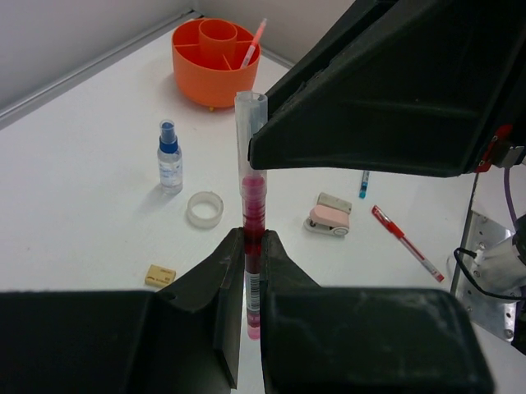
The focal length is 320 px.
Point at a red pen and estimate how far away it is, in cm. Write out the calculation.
Position in the image: (407, 242)
Opposite edges: (372, 208), (443, 280)
Size in pixels = sqrt((443 - 372)^2 + (280 - 208)^2) = 101 px
Actual size: about 14.9 cm
Depth = focal length * actual size / size in pixels = 320 * 14.9 / 101 = 47.2 cm
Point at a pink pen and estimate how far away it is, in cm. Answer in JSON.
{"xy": [253, 43], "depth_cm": 54.8}
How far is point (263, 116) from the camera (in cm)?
11.3
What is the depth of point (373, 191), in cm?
54.8
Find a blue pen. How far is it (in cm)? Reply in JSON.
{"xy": [363, 182], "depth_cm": 54.9}
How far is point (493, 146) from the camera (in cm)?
11.5
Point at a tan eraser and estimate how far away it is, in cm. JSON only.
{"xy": [159, 275], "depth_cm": 39.5}
